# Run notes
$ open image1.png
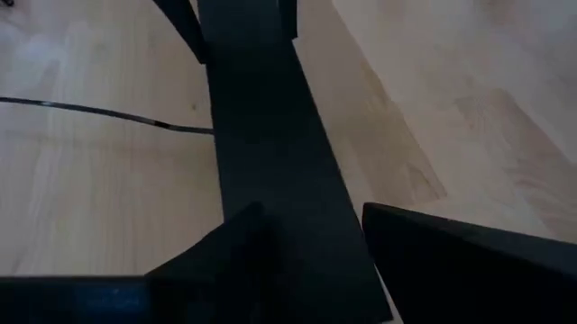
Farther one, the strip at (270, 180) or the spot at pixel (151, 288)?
Between the strip at (270, 180) and the spot at pixel (151, 288), the object deeper in the scene is the strip at (270, 180).
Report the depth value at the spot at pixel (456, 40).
The image puts the spot at pixel (456, 40) at a depth of 249 mm.
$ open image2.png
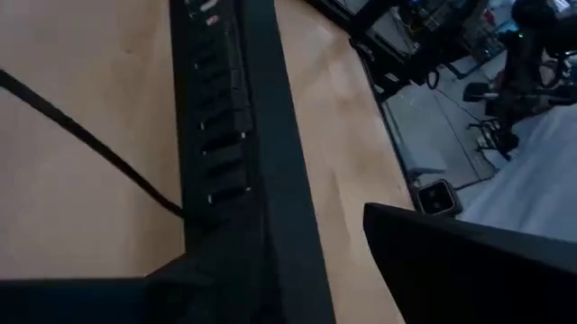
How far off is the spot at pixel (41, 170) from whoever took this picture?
Along the camera's viewing axis, the spot at pixel (41, 170) is 161 mm out.
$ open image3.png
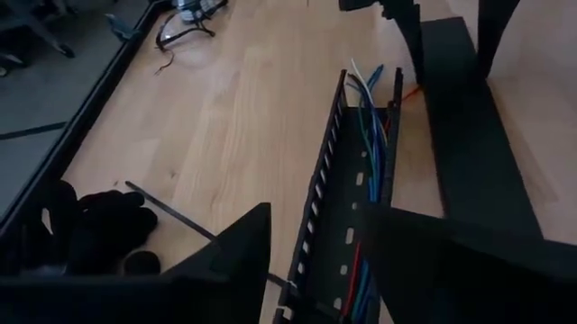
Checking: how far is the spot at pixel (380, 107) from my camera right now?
The spot at pixel (380, 107) has a depth from the camera of 276 mm.
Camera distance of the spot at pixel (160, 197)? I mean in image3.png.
The spot at pixel (160, 197) sits 285 mm from the camera.
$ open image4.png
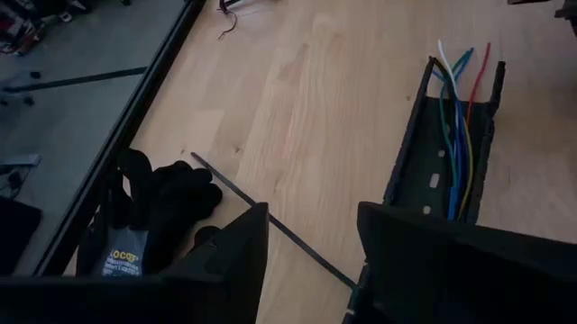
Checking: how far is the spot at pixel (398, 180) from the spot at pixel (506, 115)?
The segment joining the spot at pixel (398, 180) and the spot at pixel (506, 115) has a length of 104 mm.
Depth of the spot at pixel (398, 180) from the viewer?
The camera sees the spot at pixel (398, 180) at a depth of 226 mm.
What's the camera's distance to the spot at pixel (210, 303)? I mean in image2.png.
The spot at pixel (210, 303) is at a depth of 51 mm.
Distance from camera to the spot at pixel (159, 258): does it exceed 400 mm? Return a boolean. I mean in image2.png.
False
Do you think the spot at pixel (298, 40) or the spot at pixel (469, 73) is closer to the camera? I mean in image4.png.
Comparing the spot at pixel (298, 40) and the spot at pixel (469, 73), the smaller distance from the camera belongs to the spot at pixel (469, 73).
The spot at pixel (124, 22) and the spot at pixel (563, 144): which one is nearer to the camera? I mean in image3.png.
In the depth comparison of the spot at pixel (124, 22) and the spot at pixel (563, 144), the closer one is the spot at pixel (563, 144).
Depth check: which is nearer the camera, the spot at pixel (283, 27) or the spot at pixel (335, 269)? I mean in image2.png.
Comparing the spot at pixel (283, 27) with the spot at pixel (335, 269), the nearer to the camera is the spot at pixel (335, 269).
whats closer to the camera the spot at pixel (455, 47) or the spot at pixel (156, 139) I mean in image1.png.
For the spot at pixel (455, 47) versus the spot at pixel (156, 139), closer to the camera is the spot at pixel (156, 139).
